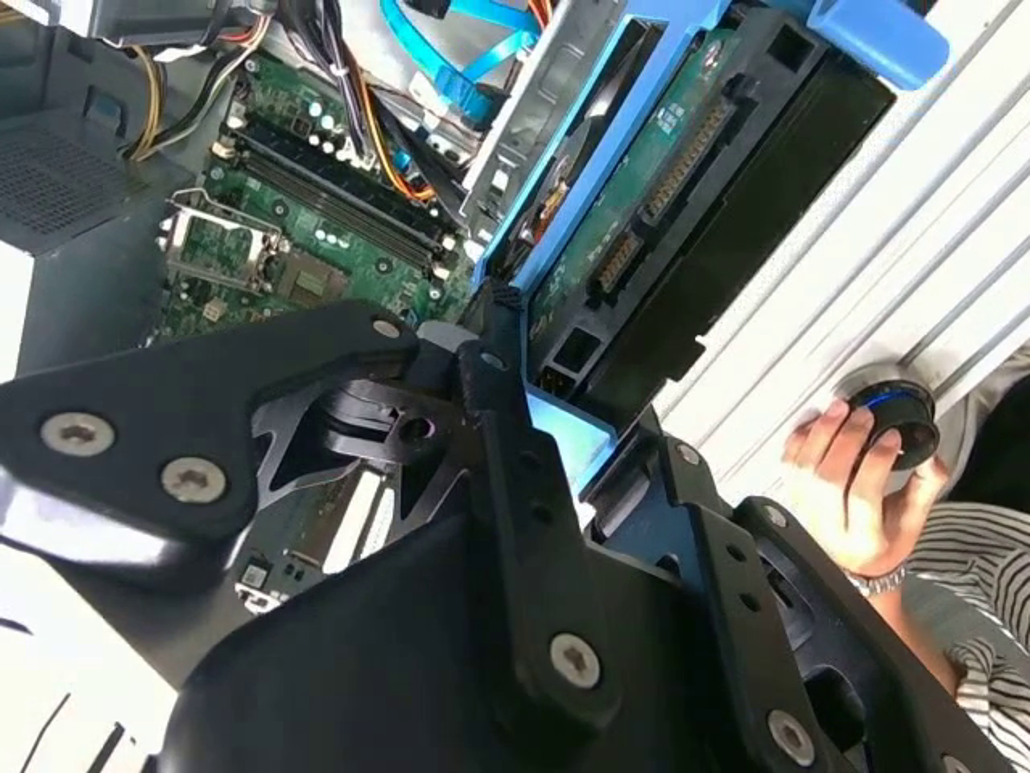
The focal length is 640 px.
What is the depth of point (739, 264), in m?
0.12
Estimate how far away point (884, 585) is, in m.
0.50
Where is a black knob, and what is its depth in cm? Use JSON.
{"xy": [898, 403], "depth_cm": 43.5}
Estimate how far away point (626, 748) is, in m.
0.06
